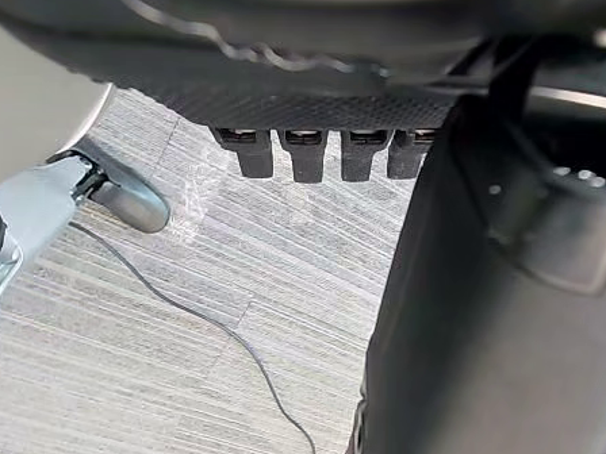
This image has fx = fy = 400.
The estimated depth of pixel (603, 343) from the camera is 0.043 meters.
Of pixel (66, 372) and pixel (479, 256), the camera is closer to pixel (479, 256).
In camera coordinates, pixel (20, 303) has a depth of 0.654 meters.
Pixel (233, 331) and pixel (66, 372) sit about 0.278 meters from each other.
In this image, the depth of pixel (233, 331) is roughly 0.727 meters.
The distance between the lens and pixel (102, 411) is 0.749 meters.
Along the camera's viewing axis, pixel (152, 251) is 0.653 meters out.
